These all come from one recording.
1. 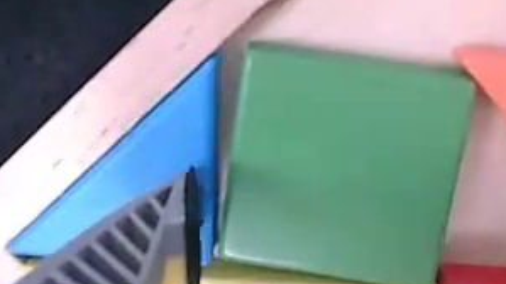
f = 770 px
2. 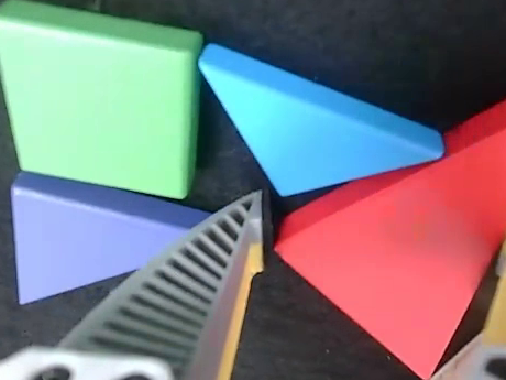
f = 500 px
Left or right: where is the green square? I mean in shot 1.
right
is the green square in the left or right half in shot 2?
left
